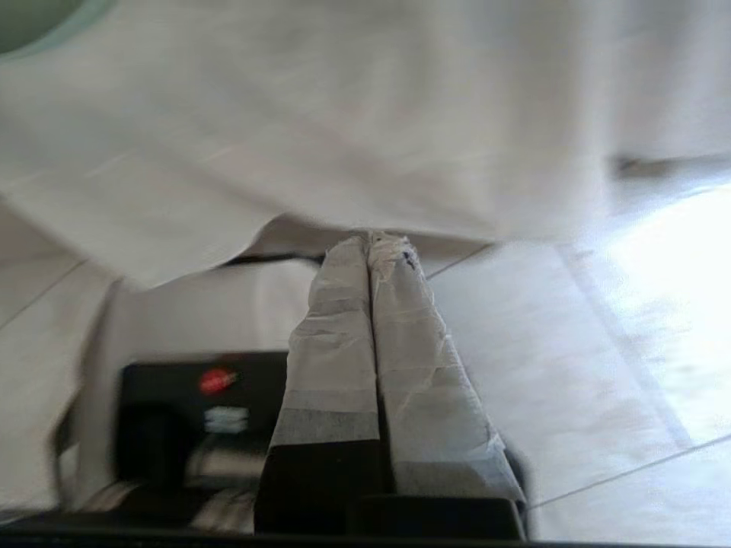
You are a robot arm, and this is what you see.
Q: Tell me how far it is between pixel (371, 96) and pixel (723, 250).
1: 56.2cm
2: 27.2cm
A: 1: 56.2cm
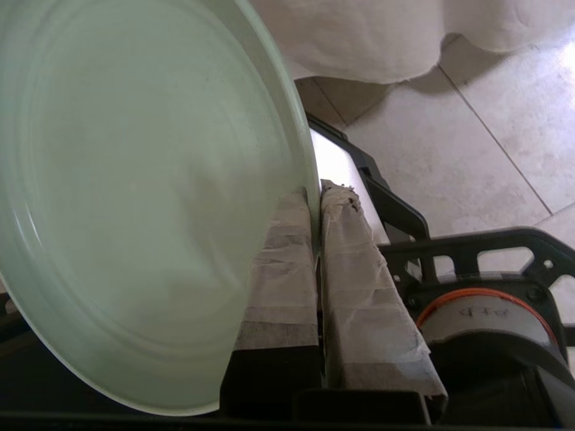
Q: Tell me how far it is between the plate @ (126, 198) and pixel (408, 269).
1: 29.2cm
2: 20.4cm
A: 2: 20.4cm
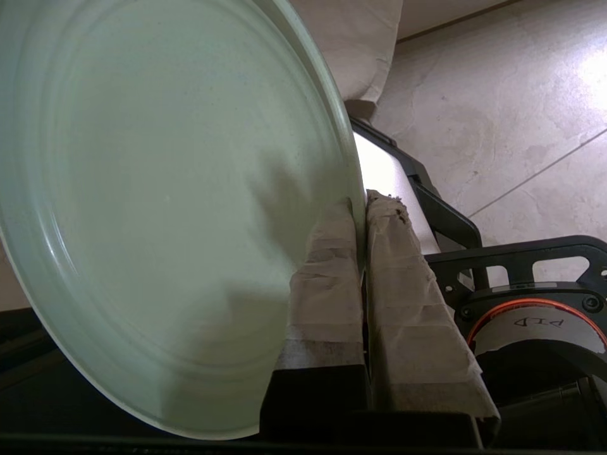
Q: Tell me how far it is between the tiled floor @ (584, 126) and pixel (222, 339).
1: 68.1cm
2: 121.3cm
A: 1: 68.1cm
